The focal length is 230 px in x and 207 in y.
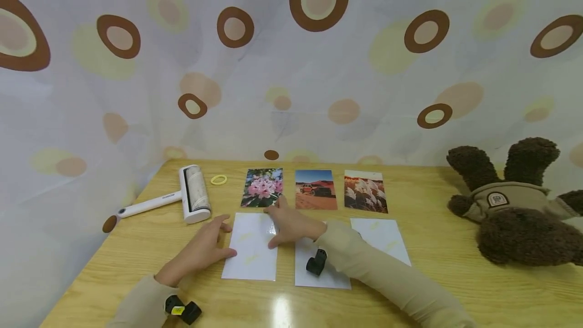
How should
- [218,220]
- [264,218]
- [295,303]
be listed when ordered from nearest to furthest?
[295,303]
[218,220]
[264,218]

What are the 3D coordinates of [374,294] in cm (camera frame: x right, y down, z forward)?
(15.6, 25.4, 39.8)

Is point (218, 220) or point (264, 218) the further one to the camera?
point (264, 218)

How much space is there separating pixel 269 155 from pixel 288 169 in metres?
0.074

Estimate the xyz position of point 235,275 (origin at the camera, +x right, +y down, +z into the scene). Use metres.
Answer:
(-0.096, 0.231, 0.426)

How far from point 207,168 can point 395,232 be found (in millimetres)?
524

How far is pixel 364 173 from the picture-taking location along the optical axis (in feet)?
2.075

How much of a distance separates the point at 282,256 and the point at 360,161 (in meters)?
0.360

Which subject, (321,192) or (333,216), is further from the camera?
(321,192)

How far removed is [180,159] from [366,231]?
1.869ft

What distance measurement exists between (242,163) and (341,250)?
0.411 meters

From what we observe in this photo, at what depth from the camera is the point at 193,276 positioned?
431mm

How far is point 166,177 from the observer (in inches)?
25.06

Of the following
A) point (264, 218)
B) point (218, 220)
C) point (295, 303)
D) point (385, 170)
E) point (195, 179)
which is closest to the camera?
point (295, 303)

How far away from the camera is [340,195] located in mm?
575

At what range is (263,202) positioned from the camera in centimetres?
56.2

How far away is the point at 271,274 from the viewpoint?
16.81 inches

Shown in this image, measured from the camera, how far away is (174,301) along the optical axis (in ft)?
1.112

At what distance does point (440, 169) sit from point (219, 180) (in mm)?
633

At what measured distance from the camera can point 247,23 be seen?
0.420 meters

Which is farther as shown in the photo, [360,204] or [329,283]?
[360,204]

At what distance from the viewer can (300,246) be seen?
0.473 meters

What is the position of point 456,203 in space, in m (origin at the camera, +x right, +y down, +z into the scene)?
(0.387, 0.097, 0.513)
